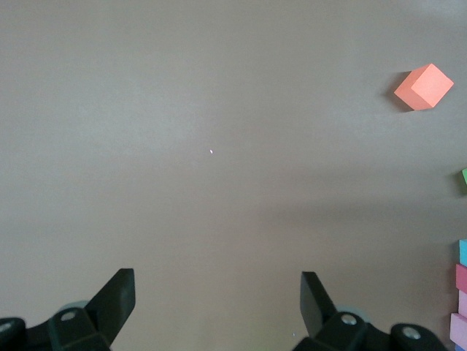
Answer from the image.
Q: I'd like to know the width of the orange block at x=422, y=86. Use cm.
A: Roughly 8.0 cm.
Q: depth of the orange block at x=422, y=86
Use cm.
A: Looks like 55.1 cm.
